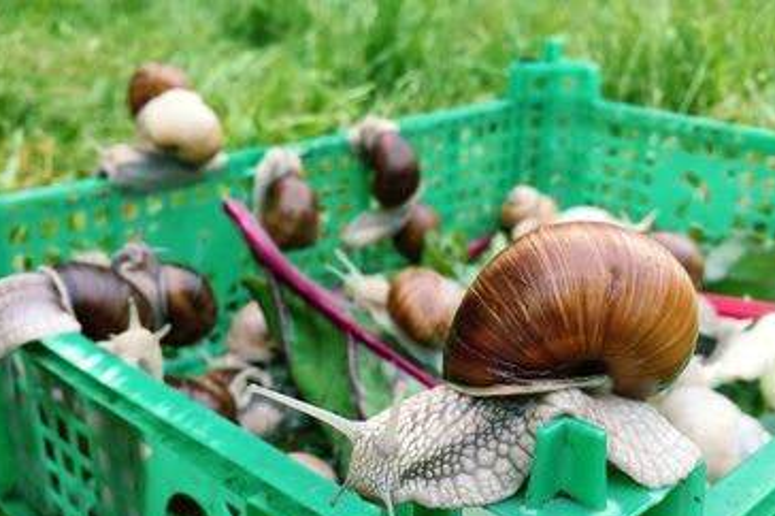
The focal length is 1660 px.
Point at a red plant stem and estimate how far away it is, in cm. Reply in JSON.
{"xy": [311, 288], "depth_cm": 39.9}
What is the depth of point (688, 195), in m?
0.483
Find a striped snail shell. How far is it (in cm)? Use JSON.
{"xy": [573, 314], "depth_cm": 25.7}
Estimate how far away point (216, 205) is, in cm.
44.5
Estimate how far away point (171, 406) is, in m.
0.301
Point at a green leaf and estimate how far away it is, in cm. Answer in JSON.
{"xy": [322, 355], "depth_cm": 40.3}
